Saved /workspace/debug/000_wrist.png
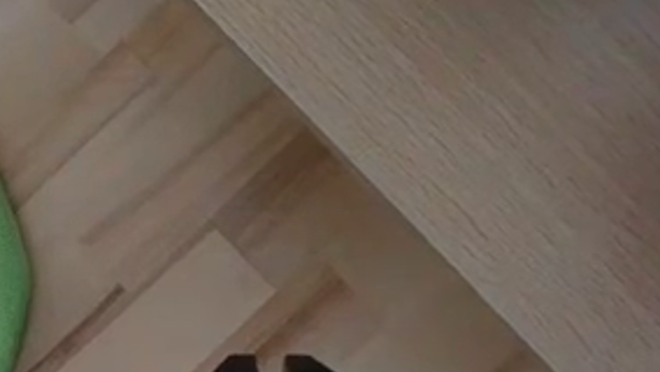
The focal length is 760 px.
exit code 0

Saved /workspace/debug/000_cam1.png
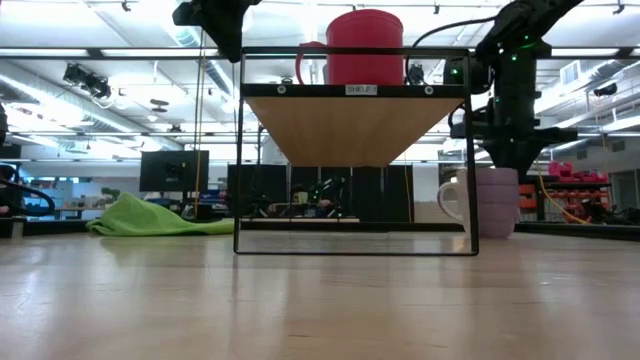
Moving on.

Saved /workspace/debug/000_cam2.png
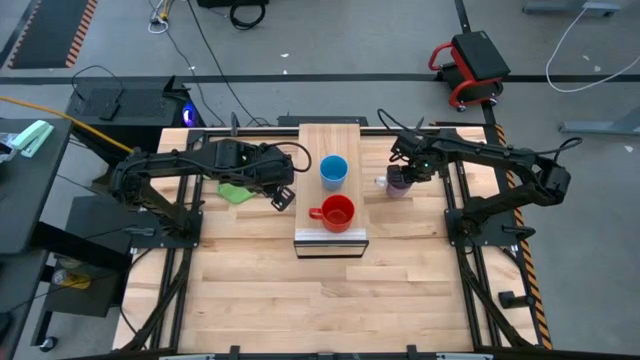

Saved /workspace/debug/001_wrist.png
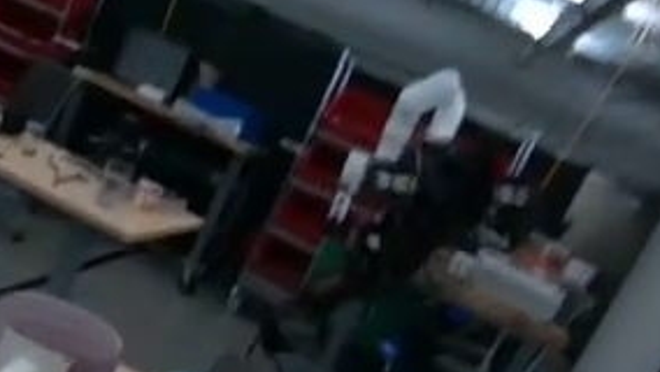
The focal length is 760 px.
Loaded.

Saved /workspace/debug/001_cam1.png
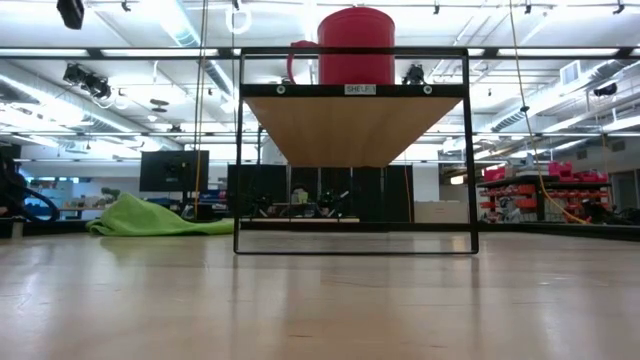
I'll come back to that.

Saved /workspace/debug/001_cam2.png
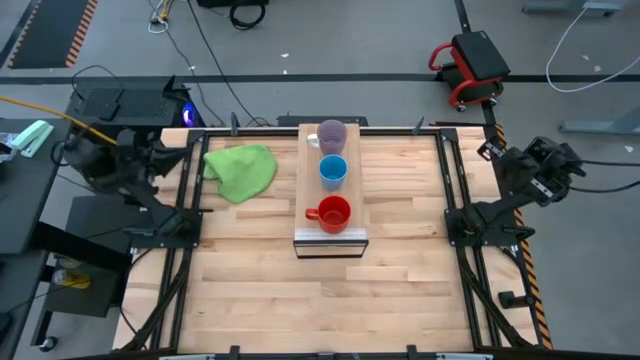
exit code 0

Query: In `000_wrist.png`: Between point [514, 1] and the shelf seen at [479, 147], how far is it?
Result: About 4.2 cm.
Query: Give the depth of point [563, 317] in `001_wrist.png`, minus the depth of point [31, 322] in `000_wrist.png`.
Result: 263.7 cm.
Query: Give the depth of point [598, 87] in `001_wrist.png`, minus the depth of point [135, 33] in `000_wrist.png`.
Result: 429.9 cm.
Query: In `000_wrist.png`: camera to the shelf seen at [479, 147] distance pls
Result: About 21.3 cm.
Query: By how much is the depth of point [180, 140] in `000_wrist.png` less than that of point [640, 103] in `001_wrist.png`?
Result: 427.3 cm.
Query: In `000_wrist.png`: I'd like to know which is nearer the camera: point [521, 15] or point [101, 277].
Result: Point [521, 15].
